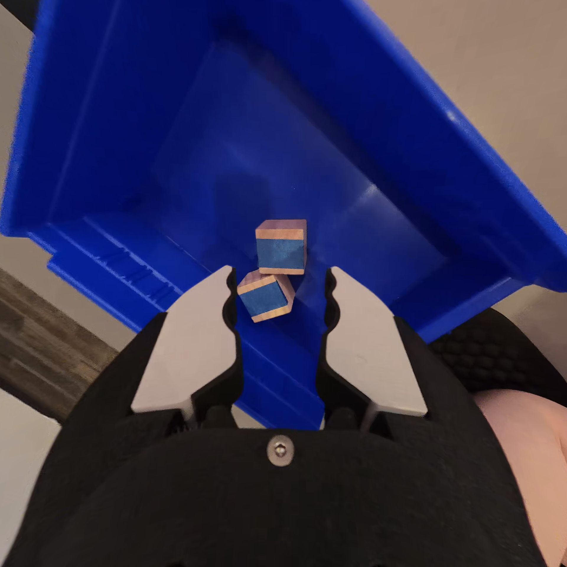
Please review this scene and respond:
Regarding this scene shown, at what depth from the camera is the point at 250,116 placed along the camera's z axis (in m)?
0.194

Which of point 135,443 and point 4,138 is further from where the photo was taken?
point 4,138

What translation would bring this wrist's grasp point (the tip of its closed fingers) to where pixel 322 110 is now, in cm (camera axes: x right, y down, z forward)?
(3.1, -12.6, 4.0)

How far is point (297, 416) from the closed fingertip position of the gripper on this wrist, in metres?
0.146

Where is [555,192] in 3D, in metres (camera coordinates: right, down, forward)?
(0.207, -0.069, 0.181)

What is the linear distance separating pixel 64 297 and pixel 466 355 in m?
0.475

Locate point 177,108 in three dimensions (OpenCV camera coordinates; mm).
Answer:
(-88, -144, 196)

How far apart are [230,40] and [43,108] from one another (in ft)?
0.439

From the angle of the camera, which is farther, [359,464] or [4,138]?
[4,138]

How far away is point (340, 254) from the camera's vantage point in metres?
0.228

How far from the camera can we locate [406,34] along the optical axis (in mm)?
160

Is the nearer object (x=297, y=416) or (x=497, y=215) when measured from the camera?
(x=497, y=215)

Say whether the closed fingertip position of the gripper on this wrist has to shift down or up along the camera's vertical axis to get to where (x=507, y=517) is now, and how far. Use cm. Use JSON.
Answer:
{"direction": "down", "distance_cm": 5.2}

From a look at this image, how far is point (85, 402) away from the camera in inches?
2.40

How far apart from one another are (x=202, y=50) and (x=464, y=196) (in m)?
0.208

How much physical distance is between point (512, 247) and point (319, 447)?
16.2 centimetres

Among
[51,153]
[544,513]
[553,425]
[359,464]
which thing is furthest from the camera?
[553,425]

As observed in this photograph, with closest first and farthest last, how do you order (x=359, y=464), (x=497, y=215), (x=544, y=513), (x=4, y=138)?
1. (x=359, y=464)
2. (x=497, y=215)
3. (x=544, y=513)
4. (x=4, y=138)

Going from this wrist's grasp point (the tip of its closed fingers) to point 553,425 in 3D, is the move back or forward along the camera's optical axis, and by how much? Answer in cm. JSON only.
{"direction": "forward", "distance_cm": 5.5}

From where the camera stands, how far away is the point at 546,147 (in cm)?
17.1

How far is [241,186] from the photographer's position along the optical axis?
218mm

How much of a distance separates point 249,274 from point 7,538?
2.508 m

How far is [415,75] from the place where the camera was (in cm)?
9.3

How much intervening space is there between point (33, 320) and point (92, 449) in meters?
2.050

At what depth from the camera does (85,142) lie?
0.157 m

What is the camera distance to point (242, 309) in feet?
0.830

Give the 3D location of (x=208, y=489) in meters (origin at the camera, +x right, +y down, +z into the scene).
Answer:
(-0.014, 0.038, 0.044)
